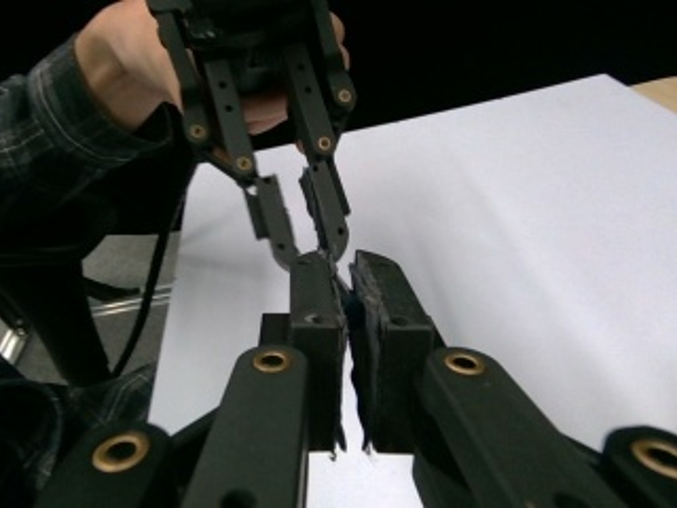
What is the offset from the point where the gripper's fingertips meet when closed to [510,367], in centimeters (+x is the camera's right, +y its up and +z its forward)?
(10.7, -6.3, 18.0)

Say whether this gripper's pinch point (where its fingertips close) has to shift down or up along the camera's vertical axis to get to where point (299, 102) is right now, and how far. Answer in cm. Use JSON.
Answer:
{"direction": "up", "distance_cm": 6.9}

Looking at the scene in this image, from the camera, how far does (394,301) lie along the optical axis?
0.272 feet

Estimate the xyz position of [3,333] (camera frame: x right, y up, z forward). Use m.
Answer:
(-1.177, -0.280, 1.502)

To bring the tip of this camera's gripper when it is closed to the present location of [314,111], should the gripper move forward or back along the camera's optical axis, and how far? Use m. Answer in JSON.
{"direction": "forward", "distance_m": 0.078}

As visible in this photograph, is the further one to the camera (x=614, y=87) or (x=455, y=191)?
(x=614, y=87)

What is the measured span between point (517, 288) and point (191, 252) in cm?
27.8

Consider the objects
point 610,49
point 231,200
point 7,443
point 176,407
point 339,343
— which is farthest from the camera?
point 610,49

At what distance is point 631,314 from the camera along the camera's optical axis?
0.310m

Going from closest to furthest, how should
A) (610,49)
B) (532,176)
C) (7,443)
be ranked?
(7,443), (532,176), (610,49)

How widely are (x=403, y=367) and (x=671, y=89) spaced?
619 millimetres

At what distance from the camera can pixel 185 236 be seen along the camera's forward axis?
44.1 cm

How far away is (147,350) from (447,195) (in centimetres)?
105.4

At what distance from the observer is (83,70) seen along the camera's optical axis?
10.36 inches

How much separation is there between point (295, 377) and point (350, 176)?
1.372 feet

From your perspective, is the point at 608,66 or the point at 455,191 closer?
the point at 455,191

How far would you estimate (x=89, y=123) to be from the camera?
0.916 feet

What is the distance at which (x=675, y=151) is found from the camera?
0.428m

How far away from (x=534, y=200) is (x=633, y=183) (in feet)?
0.264

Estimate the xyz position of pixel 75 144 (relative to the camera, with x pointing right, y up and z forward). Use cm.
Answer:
(-17.4, 7.2, 28.8)

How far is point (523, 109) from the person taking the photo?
0.521 m

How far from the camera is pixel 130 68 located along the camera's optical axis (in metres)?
0.247

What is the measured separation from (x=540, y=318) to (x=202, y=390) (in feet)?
0.761

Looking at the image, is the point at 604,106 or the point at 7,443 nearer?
the point at 7,443

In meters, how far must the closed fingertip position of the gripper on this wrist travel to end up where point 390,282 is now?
0.025

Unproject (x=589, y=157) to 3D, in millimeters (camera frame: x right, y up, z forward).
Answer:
(226, 87, 438)

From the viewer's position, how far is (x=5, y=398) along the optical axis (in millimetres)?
312
